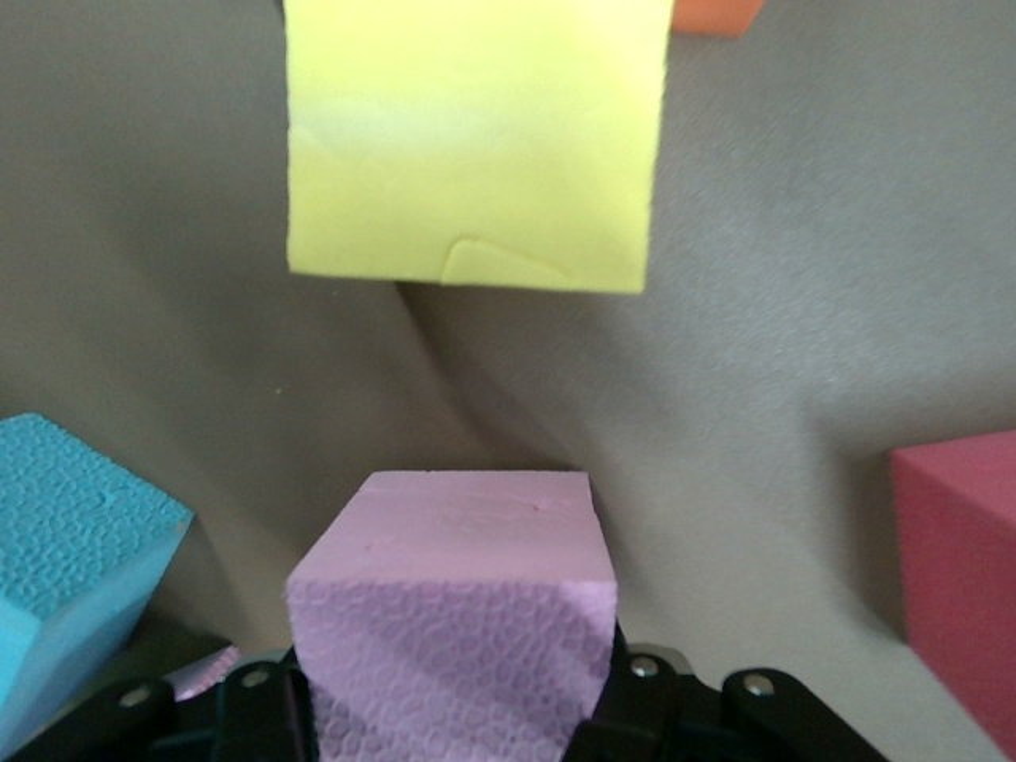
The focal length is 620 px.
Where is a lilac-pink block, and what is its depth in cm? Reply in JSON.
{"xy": [453, 604], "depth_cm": 10.9}
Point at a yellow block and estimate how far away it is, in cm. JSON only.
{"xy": [473, 138], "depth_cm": 10.0}
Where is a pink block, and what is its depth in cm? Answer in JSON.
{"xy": [954, 484], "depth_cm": 13.6}
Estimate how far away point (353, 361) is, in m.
0.170
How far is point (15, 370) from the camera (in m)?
0.181
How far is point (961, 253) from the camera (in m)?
0.147
